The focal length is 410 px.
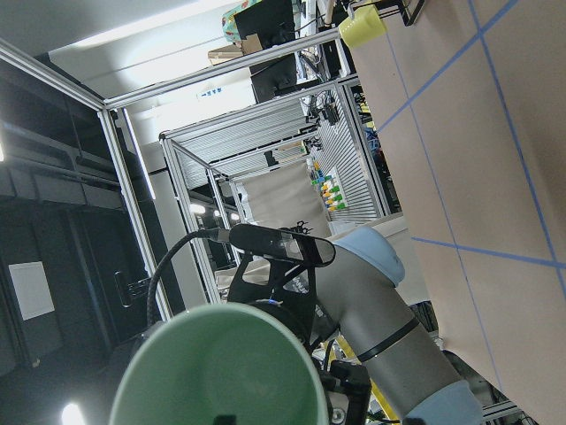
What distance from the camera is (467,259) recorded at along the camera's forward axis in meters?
1.034

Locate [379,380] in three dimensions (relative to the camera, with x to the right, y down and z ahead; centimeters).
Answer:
(9.9, 17.3, 41.7)

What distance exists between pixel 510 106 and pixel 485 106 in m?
0.075

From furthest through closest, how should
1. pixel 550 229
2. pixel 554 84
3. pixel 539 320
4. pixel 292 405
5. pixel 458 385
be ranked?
pixel 539 320 → pixel 550 229 → pixel 554 84 → pixel 458 385 → pixel 292 405

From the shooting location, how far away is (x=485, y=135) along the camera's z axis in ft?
2.497

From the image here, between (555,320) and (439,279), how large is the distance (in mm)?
593

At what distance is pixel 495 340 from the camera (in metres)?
1.013

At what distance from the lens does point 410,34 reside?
93.4 cm

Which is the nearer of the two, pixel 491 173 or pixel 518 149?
pixel 518 149

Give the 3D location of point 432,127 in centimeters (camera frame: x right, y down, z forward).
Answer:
(36.2, -20.2, 99.2)

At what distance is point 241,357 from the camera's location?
24.3cm

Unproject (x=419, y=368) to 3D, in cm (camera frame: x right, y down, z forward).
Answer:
(13.6, 15.7, 40.6)

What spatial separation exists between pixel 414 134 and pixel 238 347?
100.0 centimetres

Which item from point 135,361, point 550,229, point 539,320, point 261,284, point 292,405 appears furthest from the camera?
point 539,320

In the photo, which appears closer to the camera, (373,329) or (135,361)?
(135,361)

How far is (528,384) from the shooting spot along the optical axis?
91.1 centimetres

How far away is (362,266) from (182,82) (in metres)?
1.246

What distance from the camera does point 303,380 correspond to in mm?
233

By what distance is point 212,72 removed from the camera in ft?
4.823

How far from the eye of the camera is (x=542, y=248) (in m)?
0.695

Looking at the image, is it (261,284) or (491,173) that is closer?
(261,284)

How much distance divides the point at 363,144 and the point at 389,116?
86.1 cm

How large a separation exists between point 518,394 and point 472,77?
761 mm
